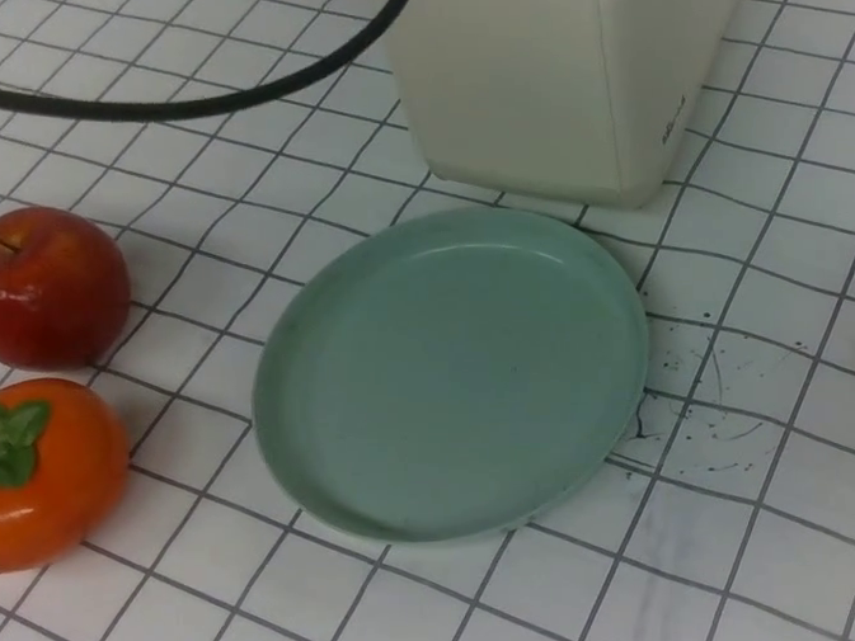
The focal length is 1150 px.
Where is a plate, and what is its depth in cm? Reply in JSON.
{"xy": [451, 372], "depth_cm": 55.1}
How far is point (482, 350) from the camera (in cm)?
55.7
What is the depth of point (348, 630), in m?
0.48
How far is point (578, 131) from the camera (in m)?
0.54
